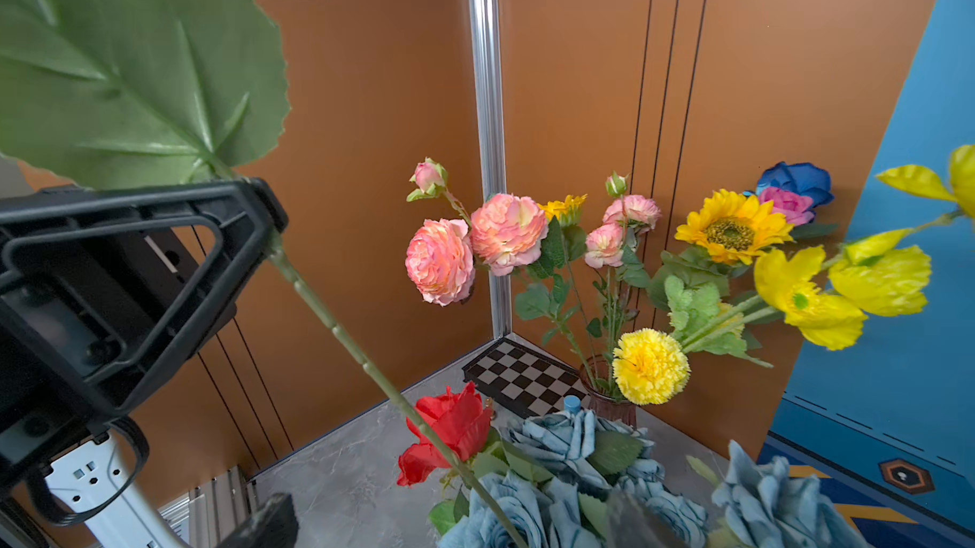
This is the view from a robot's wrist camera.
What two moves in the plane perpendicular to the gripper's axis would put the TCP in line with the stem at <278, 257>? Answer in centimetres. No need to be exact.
left: 6, up: 5
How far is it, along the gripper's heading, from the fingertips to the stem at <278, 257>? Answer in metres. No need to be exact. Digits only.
0.05
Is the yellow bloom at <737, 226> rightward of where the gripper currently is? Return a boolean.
true
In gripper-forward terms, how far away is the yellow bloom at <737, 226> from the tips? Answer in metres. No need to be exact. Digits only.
0.30
